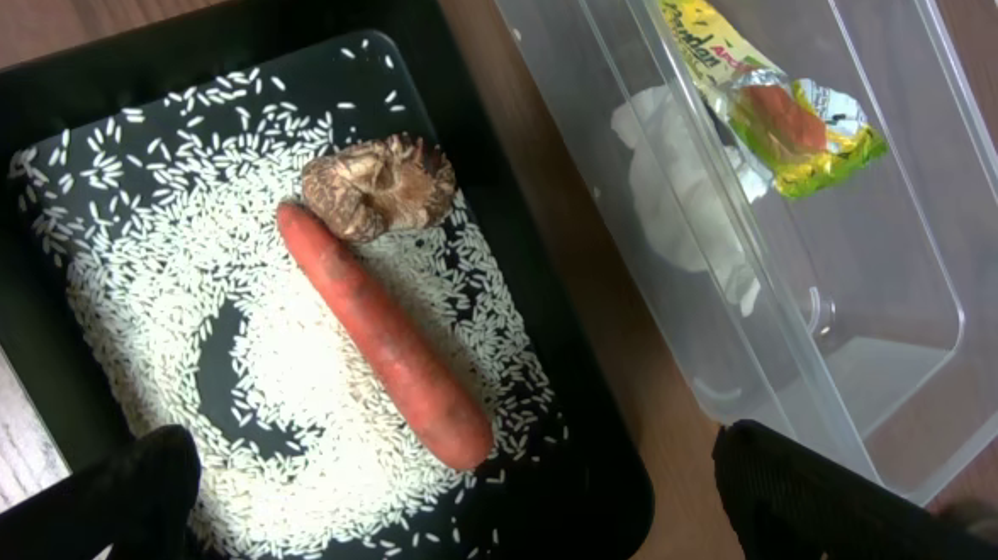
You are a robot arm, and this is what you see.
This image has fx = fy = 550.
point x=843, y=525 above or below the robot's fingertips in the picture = Below.
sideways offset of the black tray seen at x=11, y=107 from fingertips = Left: 155mm.
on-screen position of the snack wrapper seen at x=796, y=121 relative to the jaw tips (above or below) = Above.
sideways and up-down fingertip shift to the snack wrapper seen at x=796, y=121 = Right: 143mm; up: 23mm.
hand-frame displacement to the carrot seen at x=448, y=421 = Left: 3mm; down: 86mm; forward: 102mm.
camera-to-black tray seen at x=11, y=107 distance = 189mm.
